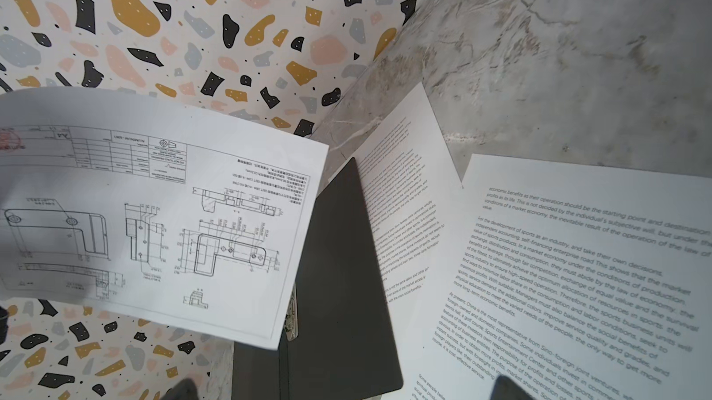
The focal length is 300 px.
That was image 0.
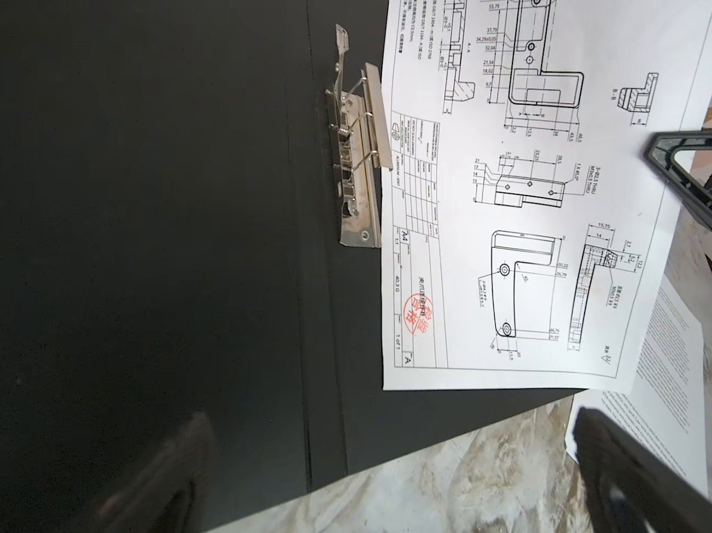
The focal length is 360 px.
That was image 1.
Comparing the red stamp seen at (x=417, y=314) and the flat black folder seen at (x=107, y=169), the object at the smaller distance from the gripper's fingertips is the red stamp.
